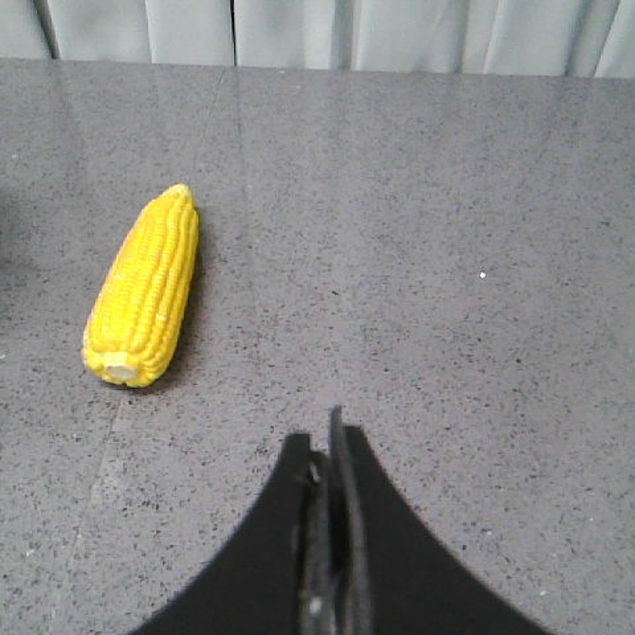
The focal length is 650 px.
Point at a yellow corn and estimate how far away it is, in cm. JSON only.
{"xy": [130, 336], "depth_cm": 35.6}
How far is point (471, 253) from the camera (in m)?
0.483
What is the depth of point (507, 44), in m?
0.686
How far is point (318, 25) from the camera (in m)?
0.684
